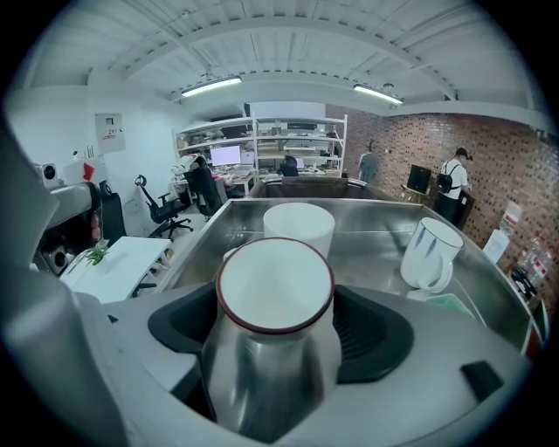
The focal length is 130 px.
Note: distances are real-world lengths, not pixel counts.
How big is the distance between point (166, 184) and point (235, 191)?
1724 mm

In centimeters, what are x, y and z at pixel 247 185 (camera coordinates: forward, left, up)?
(199.7, 42.5, 57.2)

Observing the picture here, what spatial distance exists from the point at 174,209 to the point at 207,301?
7.420 feet

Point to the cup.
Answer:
(272, 293)

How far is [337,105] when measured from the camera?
8.672 feet

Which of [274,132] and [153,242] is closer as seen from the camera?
[153,242]

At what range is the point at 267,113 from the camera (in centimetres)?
408.6

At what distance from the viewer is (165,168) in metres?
2.279

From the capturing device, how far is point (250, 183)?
2829 millimetres

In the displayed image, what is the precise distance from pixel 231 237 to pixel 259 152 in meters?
2.801

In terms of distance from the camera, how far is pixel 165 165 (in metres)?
2.264

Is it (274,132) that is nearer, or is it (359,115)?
(274,132)

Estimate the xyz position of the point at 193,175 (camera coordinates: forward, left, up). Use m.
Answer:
(1.496, 1.051, 0.609)

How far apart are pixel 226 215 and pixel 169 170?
3.364m

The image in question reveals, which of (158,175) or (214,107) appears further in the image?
(214,107)

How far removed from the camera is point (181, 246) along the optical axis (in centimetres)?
188.9

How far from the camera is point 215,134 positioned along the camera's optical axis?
344.1 cm

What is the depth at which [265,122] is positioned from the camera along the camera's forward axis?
2564 mm
